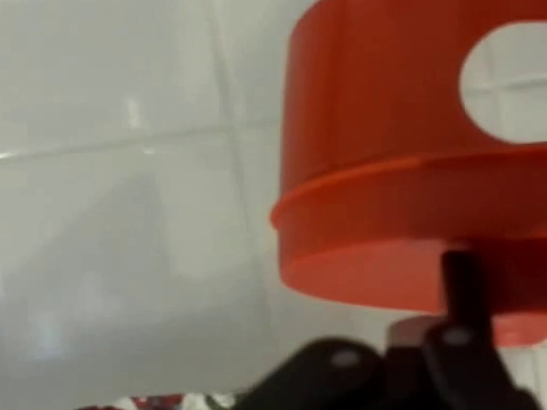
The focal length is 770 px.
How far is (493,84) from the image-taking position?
308mm

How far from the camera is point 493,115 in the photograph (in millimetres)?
310

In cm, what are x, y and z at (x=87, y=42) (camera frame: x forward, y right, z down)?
(32.5, -7.2, -6.5)

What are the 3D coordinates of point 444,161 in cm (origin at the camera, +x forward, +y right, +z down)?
(14.1, 3.2, -0.8)

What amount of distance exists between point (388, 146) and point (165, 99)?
0.19 metres

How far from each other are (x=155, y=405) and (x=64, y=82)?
0.439 ft

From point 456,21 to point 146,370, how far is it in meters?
0.23

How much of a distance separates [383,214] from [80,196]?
209 millimetres

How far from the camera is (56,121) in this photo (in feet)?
1.08

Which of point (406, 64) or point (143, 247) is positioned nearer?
point (406, 64)

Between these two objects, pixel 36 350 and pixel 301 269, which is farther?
pixel 36 350

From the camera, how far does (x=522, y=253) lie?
14.9 cm

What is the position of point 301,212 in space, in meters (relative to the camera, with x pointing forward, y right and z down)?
(0.162, 0.006, 0.002)

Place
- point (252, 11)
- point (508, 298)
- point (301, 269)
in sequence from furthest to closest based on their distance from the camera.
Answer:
1. point (252, 11)
2. point (301, 269)
3. point (508, 298)

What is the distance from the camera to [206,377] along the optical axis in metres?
0.33

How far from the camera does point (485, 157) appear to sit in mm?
138

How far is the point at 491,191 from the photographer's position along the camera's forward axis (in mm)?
137

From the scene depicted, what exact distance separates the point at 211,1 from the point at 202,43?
0.02 meters

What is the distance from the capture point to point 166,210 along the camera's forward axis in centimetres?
32.9

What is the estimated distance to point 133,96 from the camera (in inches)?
12.80

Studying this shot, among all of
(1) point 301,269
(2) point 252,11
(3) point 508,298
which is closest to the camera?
(3) point 508,298

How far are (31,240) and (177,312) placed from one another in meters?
0.07

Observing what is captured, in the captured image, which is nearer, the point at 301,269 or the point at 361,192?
the point at 361,192
